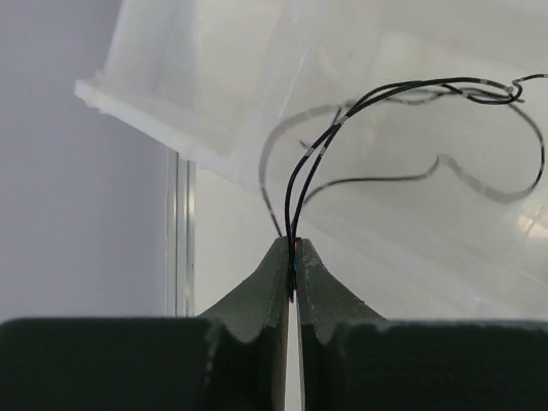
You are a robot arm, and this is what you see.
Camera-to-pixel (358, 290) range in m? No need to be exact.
0.26 meters
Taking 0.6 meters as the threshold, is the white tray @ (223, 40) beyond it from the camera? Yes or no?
no
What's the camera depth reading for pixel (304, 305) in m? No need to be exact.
0.09 meters
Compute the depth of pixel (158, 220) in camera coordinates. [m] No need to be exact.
0.38 meters
